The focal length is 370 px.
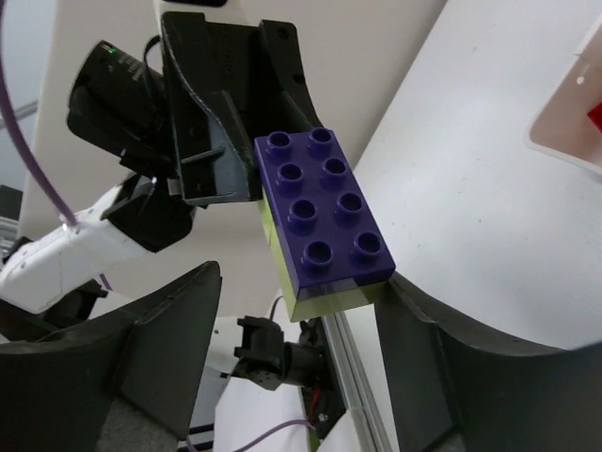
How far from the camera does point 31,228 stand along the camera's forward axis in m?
0.705

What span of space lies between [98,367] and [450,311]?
0.080 metres

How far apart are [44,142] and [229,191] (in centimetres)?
62.9

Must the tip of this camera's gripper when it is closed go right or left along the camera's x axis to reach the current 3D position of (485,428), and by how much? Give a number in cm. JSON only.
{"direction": "right", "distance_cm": 3.4}

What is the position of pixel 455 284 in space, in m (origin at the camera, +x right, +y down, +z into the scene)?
(0.156, 0.066, 0.393)

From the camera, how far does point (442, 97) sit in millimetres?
531

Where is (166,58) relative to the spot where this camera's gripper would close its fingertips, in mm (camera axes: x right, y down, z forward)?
(-70, -107, 46)

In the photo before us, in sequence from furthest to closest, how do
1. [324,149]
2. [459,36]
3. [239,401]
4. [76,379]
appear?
1. [239,401]
2. [459,36]
3. [324,149]
4. [76,379]

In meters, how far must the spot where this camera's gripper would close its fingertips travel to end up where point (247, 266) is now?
0.696

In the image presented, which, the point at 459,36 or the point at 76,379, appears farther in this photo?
the point at 459,36

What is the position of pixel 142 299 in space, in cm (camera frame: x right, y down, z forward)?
(-4.7, 2.2, 10.4)

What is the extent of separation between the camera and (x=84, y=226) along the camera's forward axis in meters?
0.336

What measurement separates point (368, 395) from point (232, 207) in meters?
0.445

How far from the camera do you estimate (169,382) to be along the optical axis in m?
0.100

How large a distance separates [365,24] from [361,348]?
522 mm

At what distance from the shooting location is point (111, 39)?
56.6cm

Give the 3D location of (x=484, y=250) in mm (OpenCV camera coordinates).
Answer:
(178, 28, 373)

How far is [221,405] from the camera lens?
104.7 centimetres

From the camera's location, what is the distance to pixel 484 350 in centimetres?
6.2

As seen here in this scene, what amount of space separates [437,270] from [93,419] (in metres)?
0.404

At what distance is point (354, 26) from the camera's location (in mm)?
618

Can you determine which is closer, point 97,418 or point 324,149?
point 97,418

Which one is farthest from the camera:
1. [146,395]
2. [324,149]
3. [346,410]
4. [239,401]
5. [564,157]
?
[239,401]

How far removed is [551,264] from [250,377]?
39.8 centimetres

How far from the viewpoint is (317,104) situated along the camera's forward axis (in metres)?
0.674

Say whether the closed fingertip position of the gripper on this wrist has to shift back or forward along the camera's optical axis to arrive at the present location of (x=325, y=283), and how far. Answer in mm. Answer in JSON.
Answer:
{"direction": "back", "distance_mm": 40}
